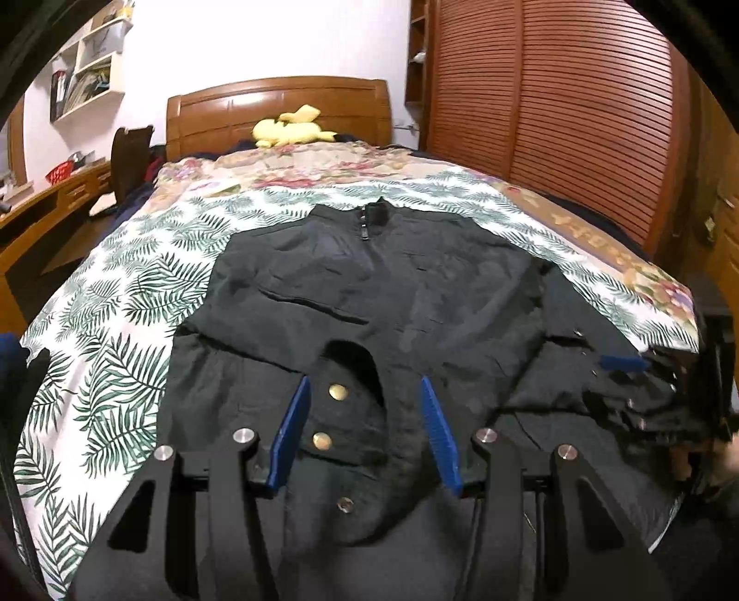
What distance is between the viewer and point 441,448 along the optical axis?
7.8cm

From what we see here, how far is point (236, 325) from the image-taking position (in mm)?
268

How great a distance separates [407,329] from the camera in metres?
0.287

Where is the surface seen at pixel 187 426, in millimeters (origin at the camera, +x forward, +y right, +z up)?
(173, -139, -92)

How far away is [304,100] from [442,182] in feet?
3.940

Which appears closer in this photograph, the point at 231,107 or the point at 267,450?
the point at 267,450

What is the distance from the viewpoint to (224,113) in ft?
4.092

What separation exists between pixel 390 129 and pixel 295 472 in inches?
80.39

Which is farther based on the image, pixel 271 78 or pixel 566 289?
pixel 271 78

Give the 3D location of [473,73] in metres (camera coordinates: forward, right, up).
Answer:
(0.962, 0.517, 1.143)

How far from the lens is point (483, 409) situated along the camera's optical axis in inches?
7.56

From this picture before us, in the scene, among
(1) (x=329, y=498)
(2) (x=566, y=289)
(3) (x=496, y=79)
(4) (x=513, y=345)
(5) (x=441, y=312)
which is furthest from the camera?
(3) (x=496, y=79)

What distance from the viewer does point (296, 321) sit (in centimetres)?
28.5

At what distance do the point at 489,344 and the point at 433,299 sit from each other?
109 mm

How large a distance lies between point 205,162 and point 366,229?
4.047 feet

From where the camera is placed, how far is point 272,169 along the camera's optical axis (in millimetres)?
1113

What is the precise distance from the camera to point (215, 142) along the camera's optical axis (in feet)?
4.255

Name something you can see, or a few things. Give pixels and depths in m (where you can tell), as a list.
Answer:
- black jacket [370,278]: 0.365 m
- bed [116,301]
- wooden headboard [277,111]: 1.355 m
- louvred wardrobe [577,116]
- yellow plush toy [291,130]: 1.318 m
